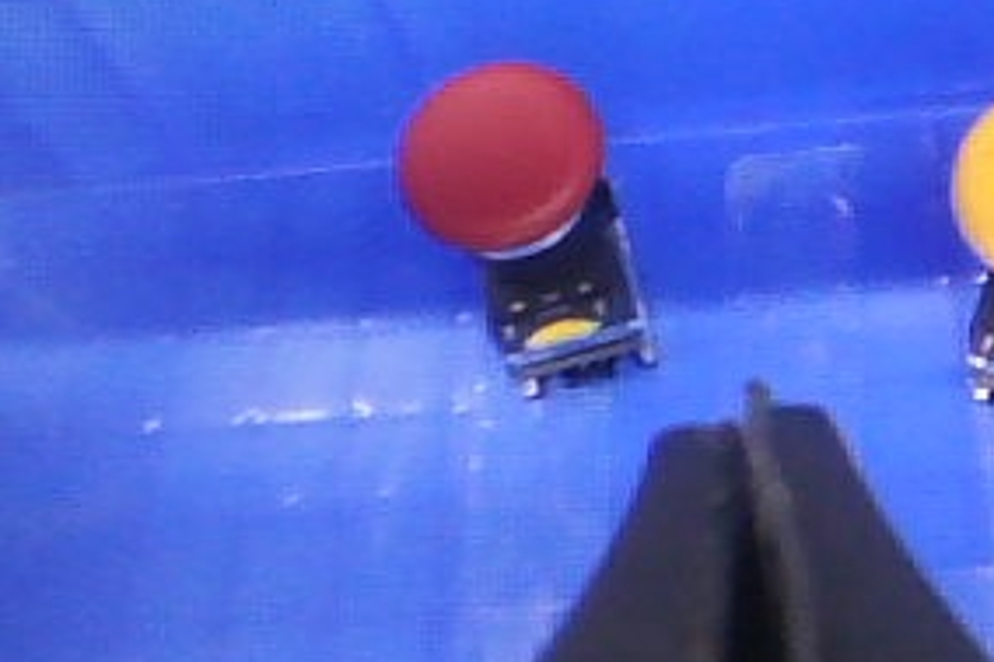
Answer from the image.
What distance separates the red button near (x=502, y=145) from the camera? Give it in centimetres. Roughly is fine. Estimated at 31 centimetres.
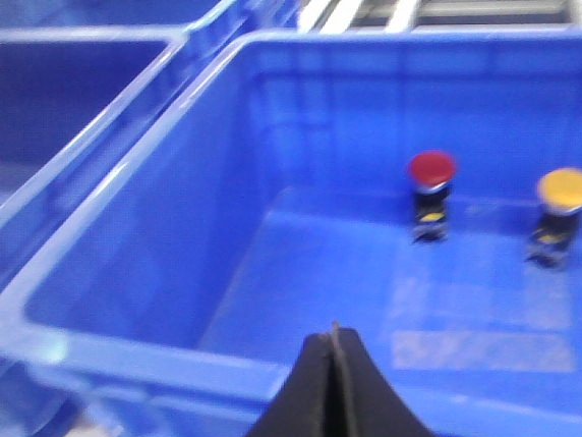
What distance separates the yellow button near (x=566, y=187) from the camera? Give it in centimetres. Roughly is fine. Estimated at 37 centimetres.
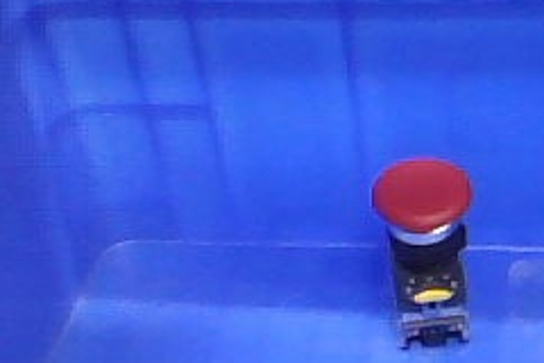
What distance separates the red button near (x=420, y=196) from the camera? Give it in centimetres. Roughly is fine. Estimated at 43 centimetres.
